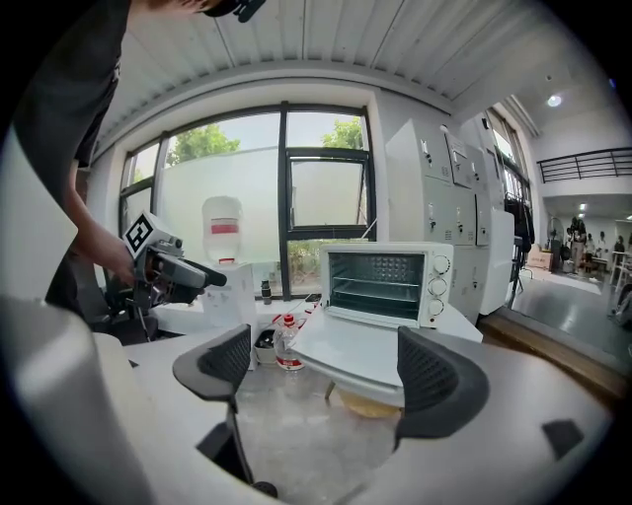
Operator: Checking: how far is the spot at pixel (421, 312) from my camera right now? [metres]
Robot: 0.393
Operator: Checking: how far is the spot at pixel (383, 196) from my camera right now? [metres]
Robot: 1.309
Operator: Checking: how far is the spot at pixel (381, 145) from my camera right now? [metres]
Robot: 1.215
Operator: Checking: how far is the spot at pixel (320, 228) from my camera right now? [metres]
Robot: 1.491
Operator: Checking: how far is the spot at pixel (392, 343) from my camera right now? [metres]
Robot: 0.368
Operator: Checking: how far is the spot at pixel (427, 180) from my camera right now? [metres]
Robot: 0.800
